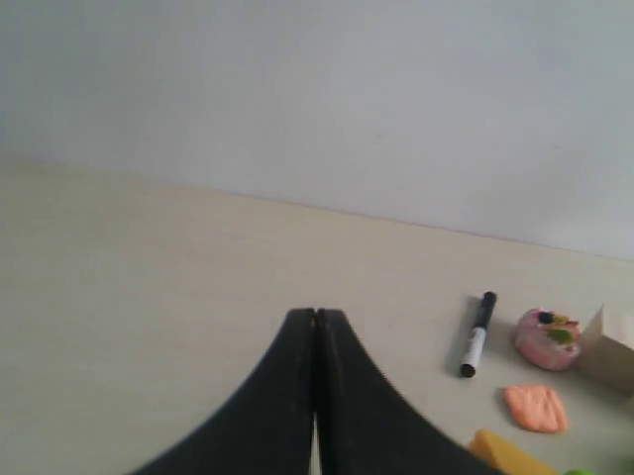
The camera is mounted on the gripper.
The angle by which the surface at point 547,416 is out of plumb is 86 degrees.
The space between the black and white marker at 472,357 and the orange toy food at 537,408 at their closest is 3.2 cm.
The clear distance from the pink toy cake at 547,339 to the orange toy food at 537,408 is 3.1 cm.
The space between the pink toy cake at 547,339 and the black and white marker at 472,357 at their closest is 2.6 cm.
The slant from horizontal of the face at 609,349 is 89 degrees.
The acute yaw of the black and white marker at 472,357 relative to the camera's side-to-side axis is 63 degrees.
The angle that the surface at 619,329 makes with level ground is 1 degree.
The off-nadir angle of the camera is 54 degrees.
